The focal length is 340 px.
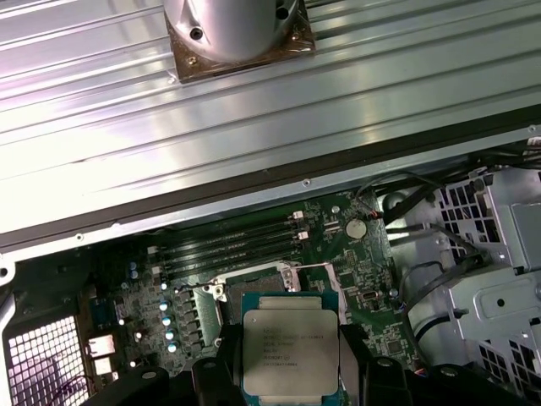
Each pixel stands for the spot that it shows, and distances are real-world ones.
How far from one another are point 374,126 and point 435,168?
0.273ft

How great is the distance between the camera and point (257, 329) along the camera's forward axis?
5.83 inches

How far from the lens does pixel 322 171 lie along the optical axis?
197 mm

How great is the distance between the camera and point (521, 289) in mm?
252

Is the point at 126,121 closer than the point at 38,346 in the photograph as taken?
No

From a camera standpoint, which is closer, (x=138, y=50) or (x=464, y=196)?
(x=464, y=196)

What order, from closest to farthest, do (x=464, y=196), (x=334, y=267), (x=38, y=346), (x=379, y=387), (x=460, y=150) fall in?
(x=379, y=387) → (x=460, y=150) → (x=38, y=346) → (x=464, y=196) → (x=334, y=267)

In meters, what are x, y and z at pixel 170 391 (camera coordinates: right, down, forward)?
(-0.029, 0.053, 0.096)

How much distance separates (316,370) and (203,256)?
0.214 meters

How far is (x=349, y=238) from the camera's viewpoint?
34.0 centimetres

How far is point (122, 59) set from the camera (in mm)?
389

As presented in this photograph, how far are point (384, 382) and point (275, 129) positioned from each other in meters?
0.319

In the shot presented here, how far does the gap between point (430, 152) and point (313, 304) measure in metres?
0.115

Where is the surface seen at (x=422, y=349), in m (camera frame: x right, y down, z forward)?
(0.156, 0.146, 0.339)

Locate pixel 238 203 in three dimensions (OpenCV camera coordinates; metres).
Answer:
(-0.018, -0.002, 0.196)

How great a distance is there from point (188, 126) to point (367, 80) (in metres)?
0.210

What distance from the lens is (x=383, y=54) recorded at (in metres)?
0.381

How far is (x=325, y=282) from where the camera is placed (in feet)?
1.104

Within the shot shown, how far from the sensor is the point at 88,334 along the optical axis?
12.34 inches

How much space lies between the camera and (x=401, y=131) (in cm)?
36.9

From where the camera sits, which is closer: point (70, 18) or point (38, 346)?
point (38, 346)

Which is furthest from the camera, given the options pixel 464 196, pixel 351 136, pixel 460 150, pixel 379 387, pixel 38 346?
pixel 351 136

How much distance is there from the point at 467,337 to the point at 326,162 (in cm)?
17.9
